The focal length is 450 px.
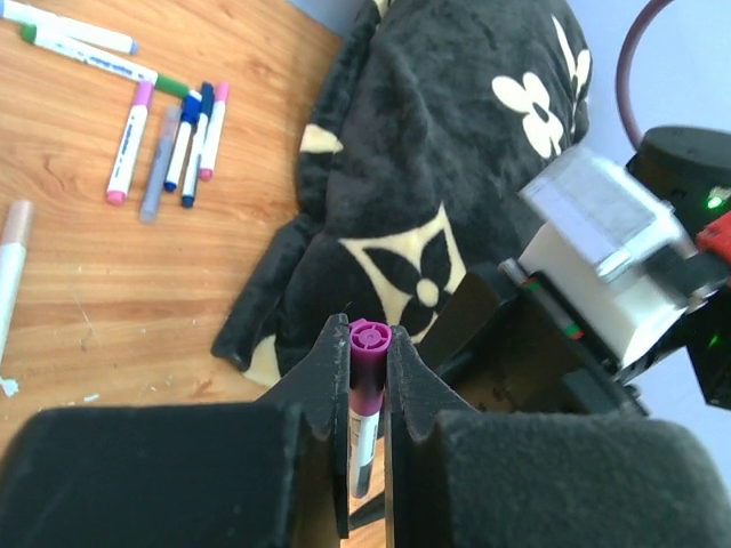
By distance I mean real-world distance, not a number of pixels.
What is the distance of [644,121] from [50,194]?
0.743m

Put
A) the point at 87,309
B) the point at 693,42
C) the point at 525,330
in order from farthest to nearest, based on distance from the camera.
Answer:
the point at 693,42 → the point at 87,309 → the point at 525,330

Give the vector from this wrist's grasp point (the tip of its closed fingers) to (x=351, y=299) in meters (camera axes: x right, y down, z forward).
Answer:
(-0.017, 0.000, 0.227)

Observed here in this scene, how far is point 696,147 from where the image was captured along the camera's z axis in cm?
19.0

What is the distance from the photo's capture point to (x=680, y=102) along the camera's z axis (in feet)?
2.081

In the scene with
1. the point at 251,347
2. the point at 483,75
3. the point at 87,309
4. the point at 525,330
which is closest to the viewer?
the point at 525,330

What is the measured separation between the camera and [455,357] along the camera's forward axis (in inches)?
7.67

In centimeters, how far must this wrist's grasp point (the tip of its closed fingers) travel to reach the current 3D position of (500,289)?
6.0

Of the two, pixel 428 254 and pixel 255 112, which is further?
pixel 255 112

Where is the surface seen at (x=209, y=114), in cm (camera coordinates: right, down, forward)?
(-15.2, -15.3, 41.4)

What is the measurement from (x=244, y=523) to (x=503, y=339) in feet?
0.573

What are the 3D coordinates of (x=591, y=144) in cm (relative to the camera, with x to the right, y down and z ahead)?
(34.9, -21.3, 70.6)

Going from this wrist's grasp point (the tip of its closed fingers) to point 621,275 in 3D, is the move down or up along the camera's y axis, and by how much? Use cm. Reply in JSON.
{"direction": "up", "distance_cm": 1.9}

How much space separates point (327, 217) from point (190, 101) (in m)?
0.160

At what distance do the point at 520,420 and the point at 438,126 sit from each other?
44.1cm

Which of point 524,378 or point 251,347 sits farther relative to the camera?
point 251,347

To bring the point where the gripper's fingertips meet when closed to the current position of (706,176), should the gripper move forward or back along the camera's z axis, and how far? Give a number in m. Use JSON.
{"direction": "forward", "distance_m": 0.026}

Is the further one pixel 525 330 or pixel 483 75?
pixel 483 75

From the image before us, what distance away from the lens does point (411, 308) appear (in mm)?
381

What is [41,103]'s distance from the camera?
30.5 cm

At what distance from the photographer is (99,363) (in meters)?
0.278

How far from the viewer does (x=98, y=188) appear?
12.43 inches

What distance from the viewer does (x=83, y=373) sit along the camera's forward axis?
26.9 centimetres

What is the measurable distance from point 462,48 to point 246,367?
39.7 centimetres

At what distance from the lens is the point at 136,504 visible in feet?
0.098

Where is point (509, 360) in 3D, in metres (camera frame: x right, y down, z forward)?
(0.059, 0.035, 0.191)

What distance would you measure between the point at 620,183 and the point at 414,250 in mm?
251
